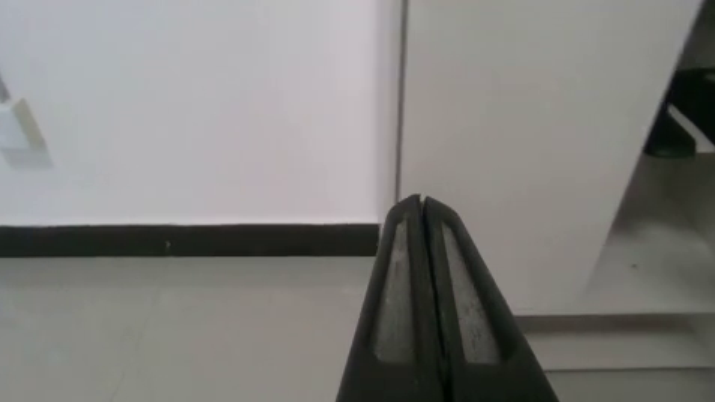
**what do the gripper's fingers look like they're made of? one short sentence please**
they look like black plastic with grey textured pads.

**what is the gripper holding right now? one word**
nothing

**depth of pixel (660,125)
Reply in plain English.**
The camera is 501 millimetres from pixel (660,125).

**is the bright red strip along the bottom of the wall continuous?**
the strip is black, not red

